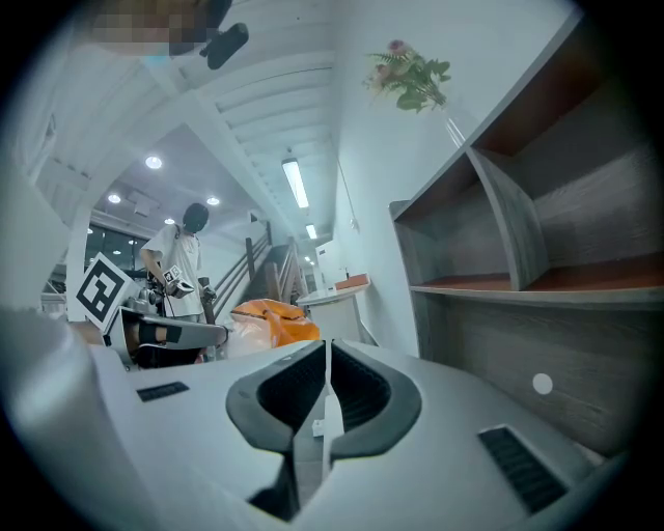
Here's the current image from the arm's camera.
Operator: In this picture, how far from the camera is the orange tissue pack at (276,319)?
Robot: 7.2 inches
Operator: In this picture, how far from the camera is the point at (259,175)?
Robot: 83.9 inches
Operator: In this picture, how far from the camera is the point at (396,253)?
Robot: 31.0 inches
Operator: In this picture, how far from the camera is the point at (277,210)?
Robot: 116.6 inches
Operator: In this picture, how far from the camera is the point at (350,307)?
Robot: 39.2 inches
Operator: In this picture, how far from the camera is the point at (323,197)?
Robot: 124.5 inches
